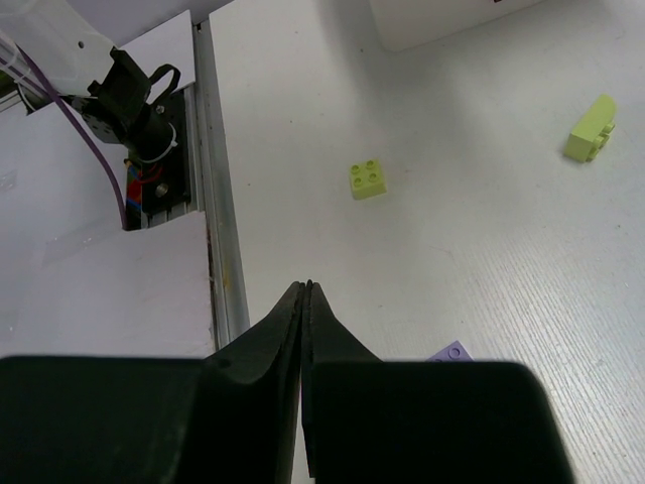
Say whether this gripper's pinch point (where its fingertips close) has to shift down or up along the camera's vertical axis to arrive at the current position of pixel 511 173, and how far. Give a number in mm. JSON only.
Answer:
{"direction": "up", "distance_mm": 86}

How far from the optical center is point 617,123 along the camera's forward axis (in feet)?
1.163

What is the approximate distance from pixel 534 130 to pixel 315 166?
0.227 meters

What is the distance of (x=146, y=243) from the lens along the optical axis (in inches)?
19.55

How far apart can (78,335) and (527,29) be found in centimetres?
63.1

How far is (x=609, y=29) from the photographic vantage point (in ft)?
1.290

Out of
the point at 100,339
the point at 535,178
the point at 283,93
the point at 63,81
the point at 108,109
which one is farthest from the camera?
the point at 283,93

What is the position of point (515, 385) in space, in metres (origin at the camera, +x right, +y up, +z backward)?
(0.016, -0.011, -0.032)

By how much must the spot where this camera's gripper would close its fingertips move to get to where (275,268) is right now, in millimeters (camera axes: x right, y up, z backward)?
(-44, -5, -271)

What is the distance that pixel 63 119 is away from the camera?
0.694 meters

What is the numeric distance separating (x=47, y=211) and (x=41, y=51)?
312 millimetres

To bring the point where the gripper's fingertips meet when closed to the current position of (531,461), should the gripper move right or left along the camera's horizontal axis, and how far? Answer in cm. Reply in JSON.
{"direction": "right", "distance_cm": 2.1}

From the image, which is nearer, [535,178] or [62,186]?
[535,178]

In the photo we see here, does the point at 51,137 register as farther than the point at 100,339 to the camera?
Yes

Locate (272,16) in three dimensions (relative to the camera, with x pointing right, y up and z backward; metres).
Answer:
(-0.077, 0.354, -0.600)

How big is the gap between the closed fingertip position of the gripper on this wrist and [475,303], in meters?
0.234

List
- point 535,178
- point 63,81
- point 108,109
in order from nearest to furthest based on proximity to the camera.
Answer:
point 535,178 < point 63,81 < point 108,109

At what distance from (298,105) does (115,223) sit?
0.968 feet

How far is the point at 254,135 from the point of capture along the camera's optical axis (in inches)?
20.12

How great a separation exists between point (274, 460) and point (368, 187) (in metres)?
0.350

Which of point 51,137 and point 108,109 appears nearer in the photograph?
point 108,109

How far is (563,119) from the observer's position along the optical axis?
1.224 feet

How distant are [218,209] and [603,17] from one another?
466mm

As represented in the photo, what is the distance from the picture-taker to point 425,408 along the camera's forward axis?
3.0 centimetres

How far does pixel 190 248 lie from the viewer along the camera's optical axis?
1.533ft

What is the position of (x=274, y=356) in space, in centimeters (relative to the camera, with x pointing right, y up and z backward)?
(-1.0, -2.2, -7.9)

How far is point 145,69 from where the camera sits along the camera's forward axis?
2.142 feet
